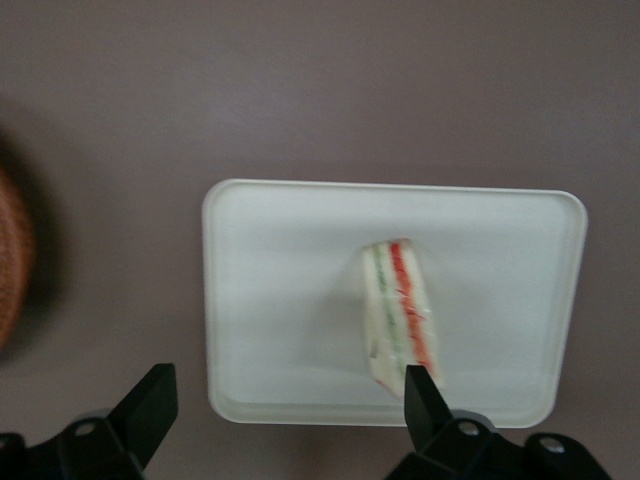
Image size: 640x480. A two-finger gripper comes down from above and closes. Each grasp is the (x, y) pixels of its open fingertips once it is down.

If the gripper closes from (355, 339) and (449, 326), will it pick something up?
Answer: Yes

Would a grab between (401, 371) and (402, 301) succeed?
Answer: No

